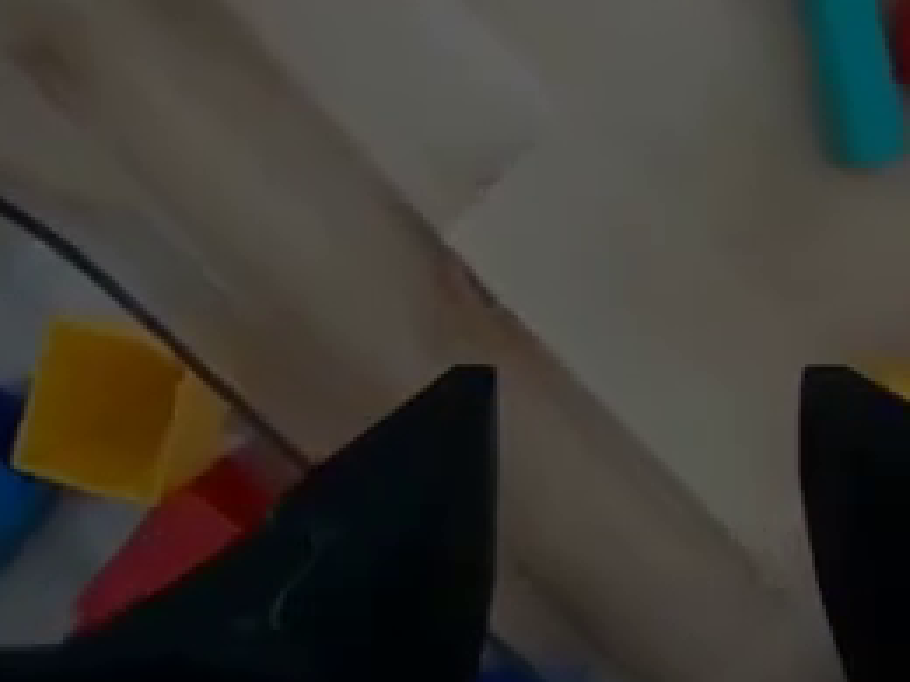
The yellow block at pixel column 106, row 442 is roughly 4 cm across.
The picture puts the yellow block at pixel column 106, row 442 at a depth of 23 cm.
